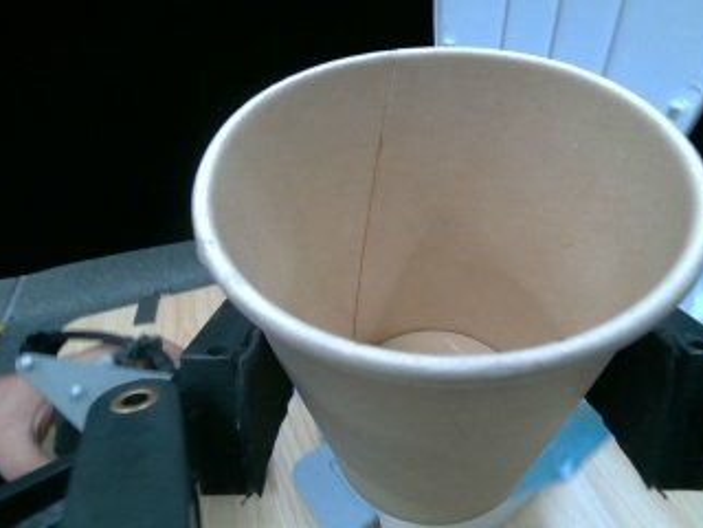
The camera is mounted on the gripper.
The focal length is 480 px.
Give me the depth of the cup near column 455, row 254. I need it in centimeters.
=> 13.4 cm.
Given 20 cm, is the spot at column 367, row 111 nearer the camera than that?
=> Yes.
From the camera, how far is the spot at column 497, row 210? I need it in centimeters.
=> 11.3 cm.
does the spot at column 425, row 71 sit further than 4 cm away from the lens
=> Yes.
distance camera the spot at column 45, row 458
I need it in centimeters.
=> 30.6 cm.
